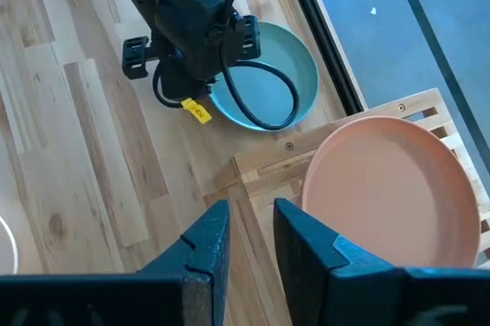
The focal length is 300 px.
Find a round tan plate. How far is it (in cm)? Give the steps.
Position in the image: (388, 191)
Opposite edges: (318, 149), (479, 233)
Apparent span = sqrt((479 - 318)**2 + (233 - 149)**2) = 182 px
Physical span ~ 17.6 cm
Depth = focal length * physical span / apparent span = 300 * 17.6 / 182 = 29.0 cm
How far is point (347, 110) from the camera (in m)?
0.506
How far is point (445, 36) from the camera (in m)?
1.717
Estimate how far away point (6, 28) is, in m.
0.434
